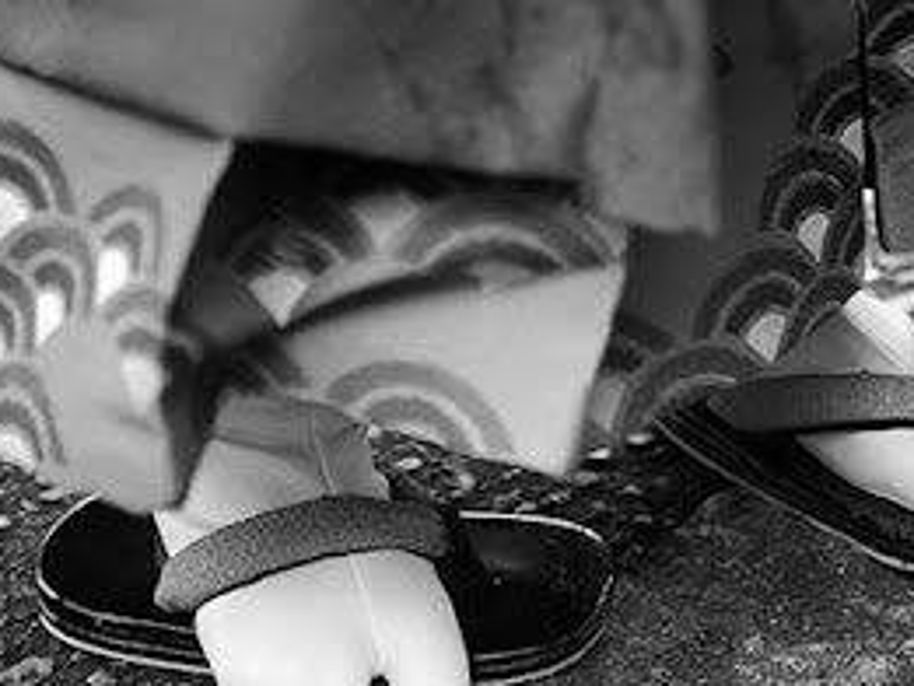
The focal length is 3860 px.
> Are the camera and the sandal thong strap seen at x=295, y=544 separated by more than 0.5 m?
Yes
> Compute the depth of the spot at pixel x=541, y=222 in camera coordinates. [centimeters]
102 cm
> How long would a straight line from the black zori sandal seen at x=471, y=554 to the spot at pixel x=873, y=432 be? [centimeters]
13 cm
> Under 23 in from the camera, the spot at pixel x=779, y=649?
No
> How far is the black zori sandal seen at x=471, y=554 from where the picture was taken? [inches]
46 in
